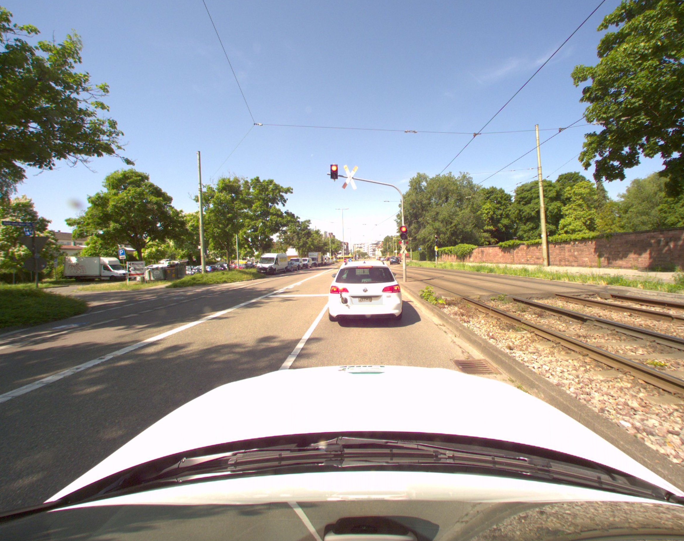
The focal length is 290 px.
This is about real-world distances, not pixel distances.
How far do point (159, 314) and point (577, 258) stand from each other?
2355 cm

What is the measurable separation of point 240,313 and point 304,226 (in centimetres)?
4991

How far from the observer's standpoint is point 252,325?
6938 mm

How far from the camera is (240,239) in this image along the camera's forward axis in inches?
1290

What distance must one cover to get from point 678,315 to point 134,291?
2591cm

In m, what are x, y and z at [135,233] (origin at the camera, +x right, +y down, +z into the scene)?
(-18.12, -3.33, 26.24)

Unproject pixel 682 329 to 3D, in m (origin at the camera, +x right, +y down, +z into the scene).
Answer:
(6.17, 1.06, 4.89)

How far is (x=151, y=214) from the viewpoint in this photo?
25716 mm

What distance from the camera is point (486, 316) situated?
22.9 feet

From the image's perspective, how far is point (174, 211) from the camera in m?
25.5

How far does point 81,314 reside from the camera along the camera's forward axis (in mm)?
11094

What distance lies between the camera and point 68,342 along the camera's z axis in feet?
20.4

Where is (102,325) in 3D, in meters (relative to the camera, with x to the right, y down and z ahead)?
(-6.34, 1.42, 8.07)

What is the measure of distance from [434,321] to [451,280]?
9.06m

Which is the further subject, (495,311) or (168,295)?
(168,295)

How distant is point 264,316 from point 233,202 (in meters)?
23.3

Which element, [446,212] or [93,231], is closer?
[93,231]

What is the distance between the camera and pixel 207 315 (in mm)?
8248

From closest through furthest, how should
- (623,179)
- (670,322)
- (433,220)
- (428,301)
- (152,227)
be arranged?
(670,322)
(428,301)
(623,179)
(152,227)
(433,220)

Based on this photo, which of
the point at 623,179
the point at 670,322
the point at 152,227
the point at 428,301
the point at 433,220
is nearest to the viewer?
the point at 670,322

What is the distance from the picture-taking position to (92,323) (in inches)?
344

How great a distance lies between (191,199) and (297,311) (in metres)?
22.2
